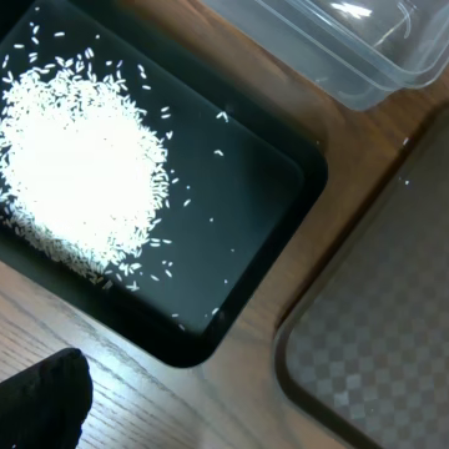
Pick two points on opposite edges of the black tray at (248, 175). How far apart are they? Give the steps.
Actual size ≈ 20.2 cm
Opposite edges: (19, 269), (164, 37)
Size in pixels = √((164 - 19)² + (269 - 37)²) = 274 px
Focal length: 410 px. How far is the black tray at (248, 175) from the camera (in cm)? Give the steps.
Depth = focal length · actual size / size in pixels = 410 · 20.2 / 274 = 30.2 cm
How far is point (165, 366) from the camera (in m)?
0.314
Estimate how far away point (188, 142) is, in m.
0.319
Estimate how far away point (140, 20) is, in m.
0.298
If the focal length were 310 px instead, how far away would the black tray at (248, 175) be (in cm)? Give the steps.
Depth = focal length · actual size / size in pixels = 310 · 20.2 / 274 = 22.9 cm
